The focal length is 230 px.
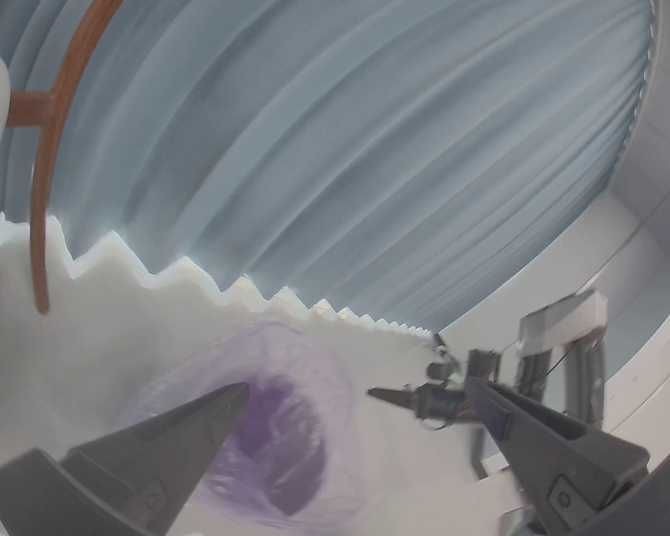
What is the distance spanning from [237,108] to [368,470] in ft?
3.332

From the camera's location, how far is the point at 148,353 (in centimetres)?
40.7

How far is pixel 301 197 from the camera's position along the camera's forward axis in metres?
0.531

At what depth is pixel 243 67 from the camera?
0.326 m

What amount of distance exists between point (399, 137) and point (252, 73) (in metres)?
0.394

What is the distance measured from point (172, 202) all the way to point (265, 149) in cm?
23.3

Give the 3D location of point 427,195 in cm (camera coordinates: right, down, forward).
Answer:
(31.0, -24.6, 73.6)

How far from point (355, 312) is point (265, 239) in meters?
0.802

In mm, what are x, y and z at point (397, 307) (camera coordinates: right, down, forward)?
(386, 247, 1417)

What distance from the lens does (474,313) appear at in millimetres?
2305

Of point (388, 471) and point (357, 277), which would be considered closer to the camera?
point (388, 471)

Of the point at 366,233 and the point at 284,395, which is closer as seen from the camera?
the point at 284,395

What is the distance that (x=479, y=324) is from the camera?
2238 mm

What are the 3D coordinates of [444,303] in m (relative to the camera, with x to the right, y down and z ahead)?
(0.863, 0.282, 1.732)

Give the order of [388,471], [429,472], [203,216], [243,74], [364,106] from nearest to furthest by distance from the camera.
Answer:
[243,74]
[364,106]
[203,216]
[388,471]
[429,472]

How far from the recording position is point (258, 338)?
324mm

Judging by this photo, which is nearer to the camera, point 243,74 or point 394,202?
point 243,74

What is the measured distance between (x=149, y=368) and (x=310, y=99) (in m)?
0.654

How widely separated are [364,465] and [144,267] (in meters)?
0.866

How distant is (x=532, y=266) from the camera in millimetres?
2031

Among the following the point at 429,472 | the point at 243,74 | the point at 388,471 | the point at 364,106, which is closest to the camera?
the point at 243,74

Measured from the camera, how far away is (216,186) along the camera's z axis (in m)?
0.444

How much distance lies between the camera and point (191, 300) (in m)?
0.587
